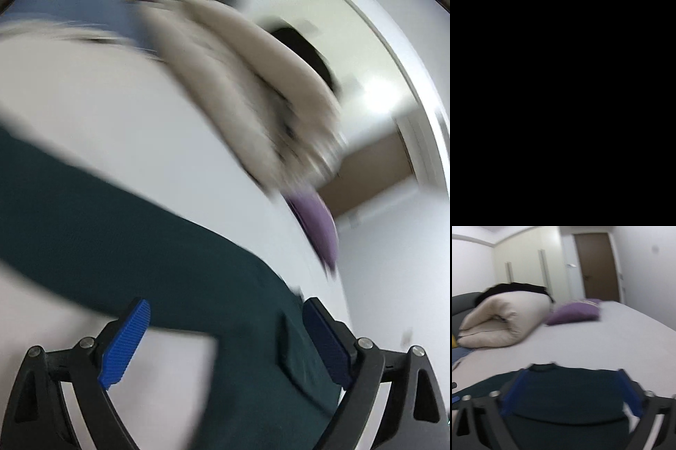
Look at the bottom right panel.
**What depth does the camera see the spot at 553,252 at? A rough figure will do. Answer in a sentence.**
From the lens, the spot at 553,252 is about 2.0 meters away.

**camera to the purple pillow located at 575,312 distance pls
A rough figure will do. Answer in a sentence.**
The distance from the camera to the purple pillow located at 575,312 is 0.9 meters.

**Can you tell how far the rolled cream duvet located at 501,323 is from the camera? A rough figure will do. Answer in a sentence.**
Measured from the camera, the rolled cream duvet located at 501,323 is 0.8 meters away.

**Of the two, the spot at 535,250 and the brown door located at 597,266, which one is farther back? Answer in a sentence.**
From the camera's viewpoint, the farther of the spot at 535,250 and the brown door located at 597,266 is the brown door located at 597,266.

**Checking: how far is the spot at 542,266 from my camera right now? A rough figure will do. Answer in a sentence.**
Seen from the camera, the spot at 542,266 lies at a depth of 2.1 meters.

